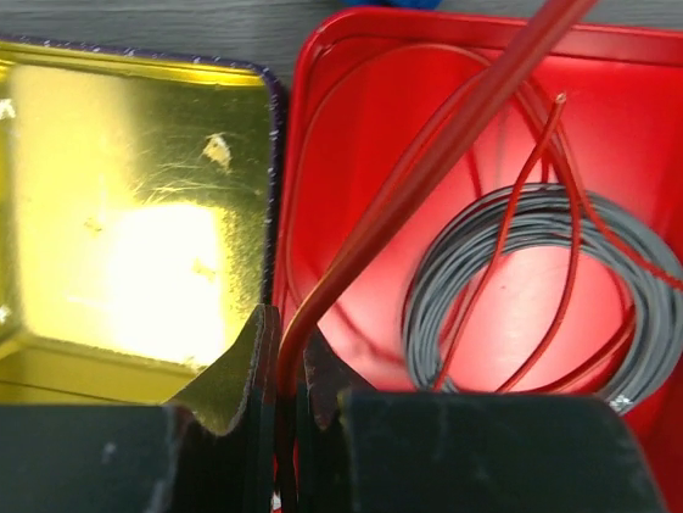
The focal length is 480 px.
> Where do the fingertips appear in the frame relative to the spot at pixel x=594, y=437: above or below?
Above
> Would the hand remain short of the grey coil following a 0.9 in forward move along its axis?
Yep
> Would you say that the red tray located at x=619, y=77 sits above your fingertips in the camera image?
Yep
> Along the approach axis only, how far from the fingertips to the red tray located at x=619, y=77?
3.7 in
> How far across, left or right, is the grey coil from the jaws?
3.0 in to the right
